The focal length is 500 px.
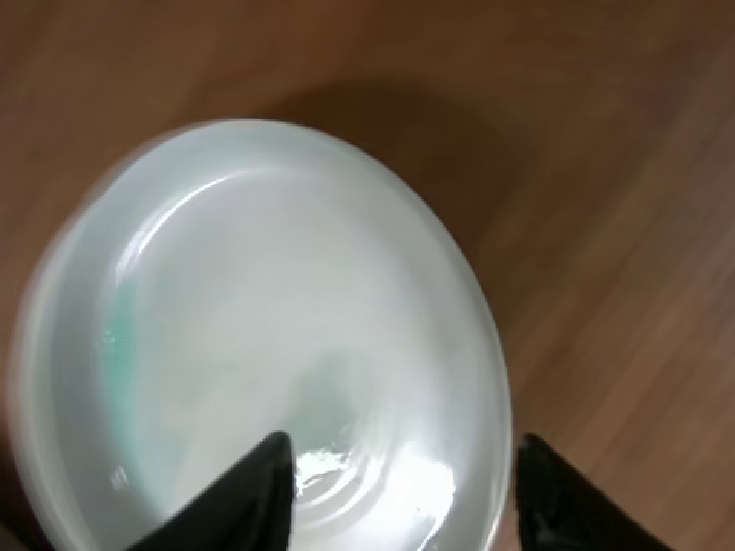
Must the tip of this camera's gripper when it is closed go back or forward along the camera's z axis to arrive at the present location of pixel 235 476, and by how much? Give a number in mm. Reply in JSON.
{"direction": "back", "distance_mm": 20}

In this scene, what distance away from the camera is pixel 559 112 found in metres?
0.167

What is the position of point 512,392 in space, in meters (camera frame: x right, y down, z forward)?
(0.051, 0.041, 0.171)

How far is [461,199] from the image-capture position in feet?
0.581

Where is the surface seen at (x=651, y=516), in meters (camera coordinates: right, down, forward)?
(0.093, 0.079, 0.155)

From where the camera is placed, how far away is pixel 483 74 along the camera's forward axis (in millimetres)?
176

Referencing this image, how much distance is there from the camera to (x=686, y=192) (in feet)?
0.505

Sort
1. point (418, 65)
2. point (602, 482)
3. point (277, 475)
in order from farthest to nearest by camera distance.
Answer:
point (418, 65) → point (602, 482) → point (277, 475)

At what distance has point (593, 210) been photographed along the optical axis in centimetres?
16.3

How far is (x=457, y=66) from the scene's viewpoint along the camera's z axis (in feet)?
0.588

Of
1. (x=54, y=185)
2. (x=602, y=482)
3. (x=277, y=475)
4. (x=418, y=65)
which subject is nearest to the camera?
(x=277, y=475)

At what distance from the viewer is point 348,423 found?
19.6 cm

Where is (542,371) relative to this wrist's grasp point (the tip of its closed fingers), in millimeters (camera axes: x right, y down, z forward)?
(54, -1, 73)

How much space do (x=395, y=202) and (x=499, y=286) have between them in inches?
1.91

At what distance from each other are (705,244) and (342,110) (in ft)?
0.447

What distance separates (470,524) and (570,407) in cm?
5.6

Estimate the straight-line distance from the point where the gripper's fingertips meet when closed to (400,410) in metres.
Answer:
0.095

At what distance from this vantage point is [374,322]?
0.190 meters

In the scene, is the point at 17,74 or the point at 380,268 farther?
the point at 17,74

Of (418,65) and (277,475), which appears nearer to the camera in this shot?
(277,475)

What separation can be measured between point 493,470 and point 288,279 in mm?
106

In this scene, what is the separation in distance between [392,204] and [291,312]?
0.060 m

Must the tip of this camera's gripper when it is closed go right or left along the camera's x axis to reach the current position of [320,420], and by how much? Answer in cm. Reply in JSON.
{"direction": "left", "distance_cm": 2.5}

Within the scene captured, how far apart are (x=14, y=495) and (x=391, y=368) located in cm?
19.1

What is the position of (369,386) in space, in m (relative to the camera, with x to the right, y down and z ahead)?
(0.001, 0.043, 0.192)

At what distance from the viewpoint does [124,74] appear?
22.7 centimetres

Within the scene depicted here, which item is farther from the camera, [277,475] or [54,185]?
[54,185]
